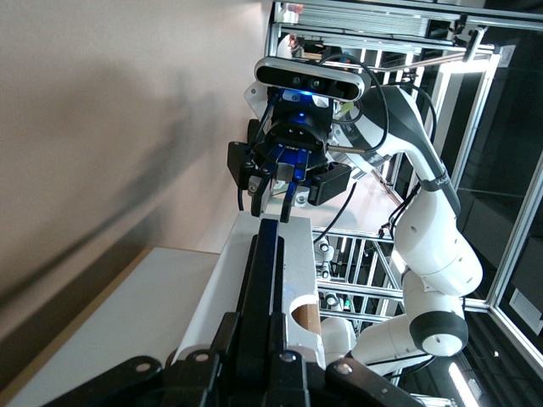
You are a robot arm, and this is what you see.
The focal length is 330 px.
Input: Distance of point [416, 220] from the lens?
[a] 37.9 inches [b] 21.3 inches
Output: [b] 21.3 inches
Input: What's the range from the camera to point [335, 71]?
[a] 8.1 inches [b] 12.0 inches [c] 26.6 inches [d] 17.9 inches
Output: [b] 12.0 inches
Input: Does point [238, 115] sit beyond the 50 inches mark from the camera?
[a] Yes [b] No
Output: [b] No
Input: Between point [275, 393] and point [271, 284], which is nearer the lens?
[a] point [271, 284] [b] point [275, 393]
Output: [b] point [275, 393]
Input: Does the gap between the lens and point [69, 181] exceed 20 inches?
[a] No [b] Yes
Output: [a] No
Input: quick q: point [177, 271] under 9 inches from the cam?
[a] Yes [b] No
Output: [b] No
